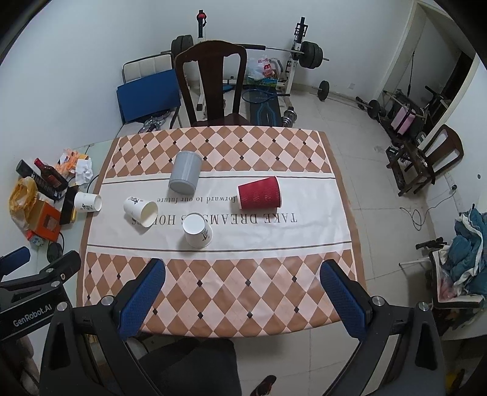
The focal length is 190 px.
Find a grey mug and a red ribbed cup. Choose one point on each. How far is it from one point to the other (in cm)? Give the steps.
Grey mug: pixel (185, 172), depth ≈ 47.8 cm
Red ribbed cup: pixel (259, 192), depth ≈ 47.1 cm
Difference across the image ≈ 20.4 cm
Depth difference = 47.8 - 47.1 = 0.7 cm
Straight-line distance = √(difference across the image² + depth difference²) = √(20.4² + 0.7²) = 20.4 cm
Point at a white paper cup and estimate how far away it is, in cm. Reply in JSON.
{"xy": [198, 230], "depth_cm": 40.3}
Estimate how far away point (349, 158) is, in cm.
162.5
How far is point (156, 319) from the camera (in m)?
0.38
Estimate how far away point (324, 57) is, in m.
1.62
